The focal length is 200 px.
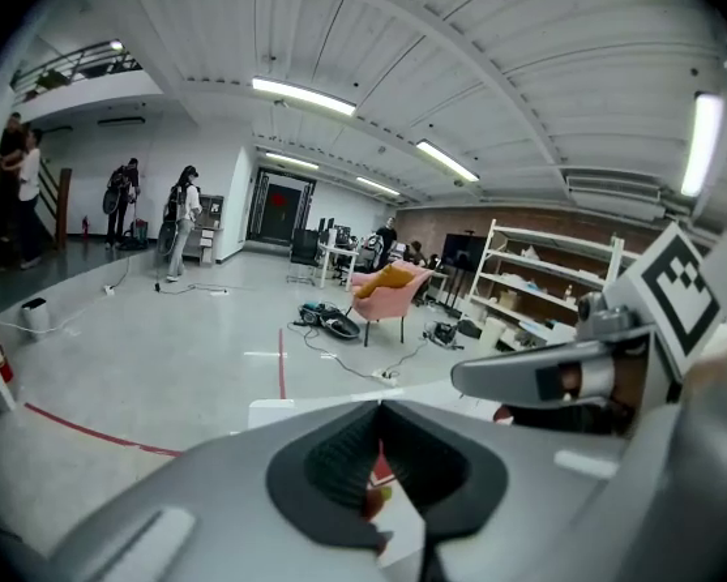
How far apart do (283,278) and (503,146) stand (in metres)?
4.12

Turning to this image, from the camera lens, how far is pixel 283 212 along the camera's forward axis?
5.44 meters

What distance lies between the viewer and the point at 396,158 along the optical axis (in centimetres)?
369.5

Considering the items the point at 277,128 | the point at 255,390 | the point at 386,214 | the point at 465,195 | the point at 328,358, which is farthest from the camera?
the point at 386,214

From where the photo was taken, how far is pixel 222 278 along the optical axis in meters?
2.69

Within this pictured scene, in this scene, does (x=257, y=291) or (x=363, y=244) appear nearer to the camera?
(x=257, y=291)

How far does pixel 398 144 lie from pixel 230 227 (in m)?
3.64

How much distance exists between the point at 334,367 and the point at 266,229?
5.40 m

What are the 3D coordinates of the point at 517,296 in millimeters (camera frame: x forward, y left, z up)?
(2441, -2277, -65)

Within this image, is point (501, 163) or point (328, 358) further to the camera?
point (501, 163)

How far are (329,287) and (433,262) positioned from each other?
2.20m

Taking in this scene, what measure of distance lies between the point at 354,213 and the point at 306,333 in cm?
479.4

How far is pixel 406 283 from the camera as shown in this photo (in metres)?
1.88

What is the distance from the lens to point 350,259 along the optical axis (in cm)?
456.8

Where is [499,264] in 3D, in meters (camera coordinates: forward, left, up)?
(3.252, -2.564, 0.537)

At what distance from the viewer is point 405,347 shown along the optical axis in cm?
201.1

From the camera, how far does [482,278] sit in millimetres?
3558

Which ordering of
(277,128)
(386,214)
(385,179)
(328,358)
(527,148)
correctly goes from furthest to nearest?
(386,214)
(385,179)
(277,128)
(527,148)
(328,358)

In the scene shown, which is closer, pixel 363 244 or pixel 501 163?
pixel 501 163

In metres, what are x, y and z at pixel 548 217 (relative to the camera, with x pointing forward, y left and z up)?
(2.488, -3.163, 1.332)

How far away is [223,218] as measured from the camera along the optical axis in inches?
125.91

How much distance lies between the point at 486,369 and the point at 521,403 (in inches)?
1.34

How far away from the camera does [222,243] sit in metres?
3.38
